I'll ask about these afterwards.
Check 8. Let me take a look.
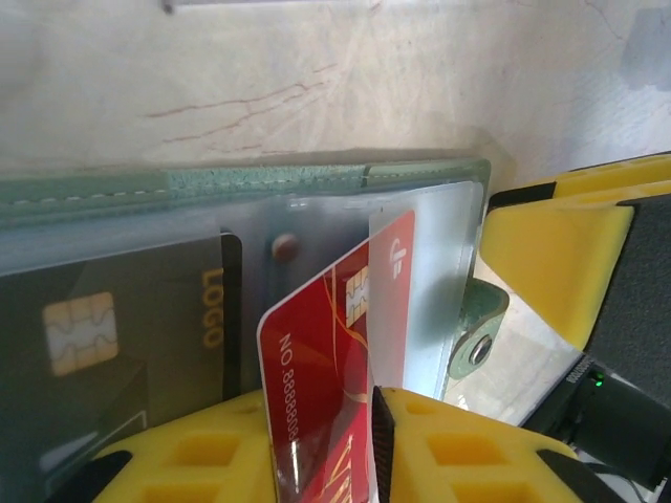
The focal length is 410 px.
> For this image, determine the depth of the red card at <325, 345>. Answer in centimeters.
~7.7 cm
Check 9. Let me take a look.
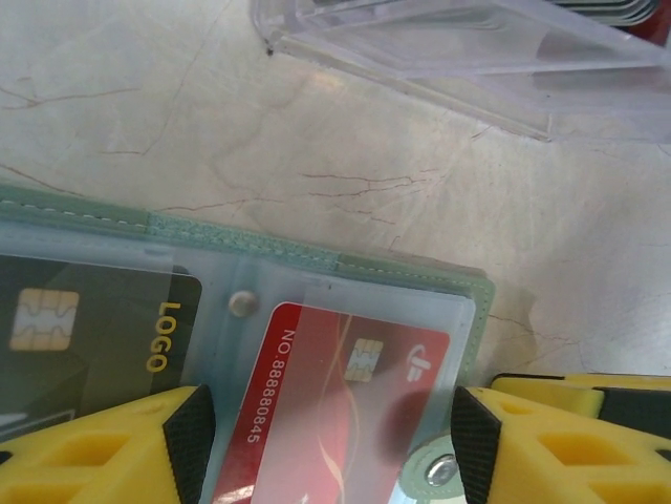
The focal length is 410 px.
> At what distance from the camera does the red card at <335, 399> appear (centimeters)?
~11.2 cm
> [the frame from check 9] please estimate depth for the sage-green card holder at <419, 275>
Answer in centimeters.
~11.8 cm
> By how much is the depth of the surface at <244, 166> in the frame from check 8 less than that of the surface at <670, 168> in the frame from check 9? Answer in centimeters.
8.4 cm
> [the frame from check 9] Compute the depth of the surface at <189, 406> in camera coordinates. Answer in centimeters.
~7.9 cm
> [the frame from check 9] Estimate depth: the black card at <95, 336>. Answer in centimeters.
~8.2 cm
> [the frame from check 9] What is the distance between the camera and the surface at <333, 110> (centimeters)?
~9.5 cm
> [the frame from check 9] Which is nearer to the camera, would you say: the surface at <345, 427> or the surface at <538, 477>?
the surface at <538, 477>
